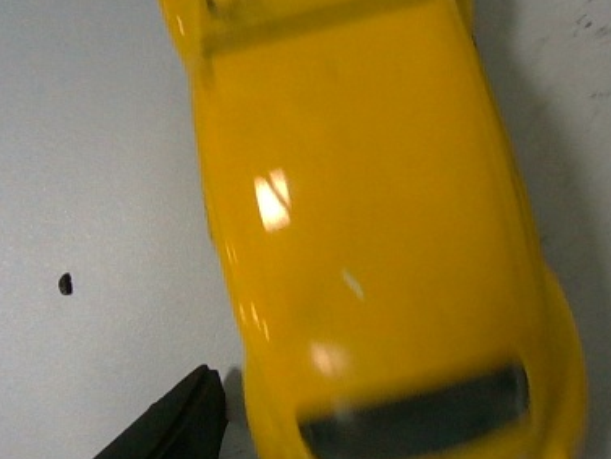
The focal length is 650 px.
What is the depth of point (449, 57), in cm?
8.4
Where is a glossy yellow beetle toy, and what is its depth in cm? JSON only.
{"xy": [414, 373], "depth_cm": 7.5}
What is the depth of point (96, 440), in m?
0.10
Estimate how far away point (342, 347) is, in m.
0.08
